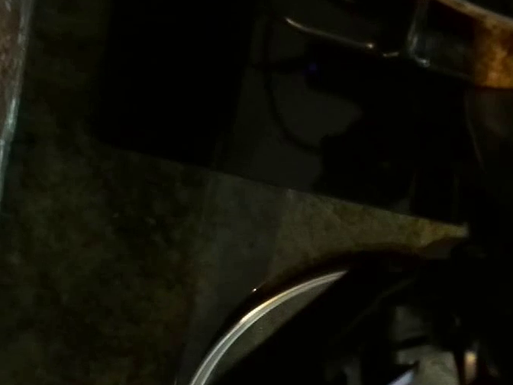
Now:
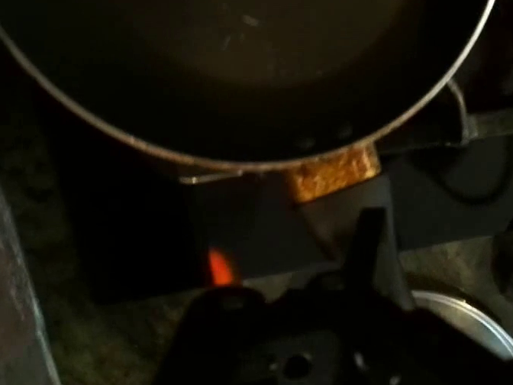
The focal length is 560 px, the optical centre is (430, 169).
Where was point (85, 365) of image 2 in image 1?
[40, 211]
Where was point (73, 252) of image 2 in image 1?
[95, 59]
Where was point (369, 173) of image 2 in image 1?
out of view
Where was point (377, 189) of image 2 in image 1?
out of view
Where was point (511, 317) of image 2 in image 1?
out of view
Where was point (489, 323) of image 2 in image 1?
out of view
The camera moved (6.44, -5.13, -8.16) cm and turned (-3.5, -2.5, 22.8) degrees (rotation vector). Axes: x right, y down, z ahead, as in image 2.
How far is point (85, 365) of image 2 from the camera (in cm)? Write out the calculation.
Match in image 1: (40, 211)
Lens distortion: small
Without the rotation = (40, 211) rotated by (3.5, 2.5, -22.8) degrees = (116, 314)
Parallax in y = 314 - 365 = -51 px
Pixels from centre = 314 - 169 = 145 px
Depth = (focal length * move down - pixels from centre * move ahead) / parallax = (560 * (-5.13) - 145 * (-8.16)) / (-51) = (-2872.8 - (-1183.2)) / (-51) = -1689.6 / (-51) = 33.1 cm
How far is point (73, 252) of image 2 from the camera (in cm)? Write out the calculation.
Match in image 1: (95, 59)
Lens distortion: small
Without the rotation = (95, 59) rotated by (3.5, 2.5, -22.8) degrees = (102, 159)
Parallax in y = 159 - 252 = -93 px
Pixels from centre = 159 - 169 = -10 px
Depth = (focal length * move down - pixels from centre * move ahead) / parallax = (560 * (-5.13) - (-10) * (-8.16)) / (-93) = (-2872.8 - 81.6) / (-93) = -2954.4 / (-93) = 31.8 cm
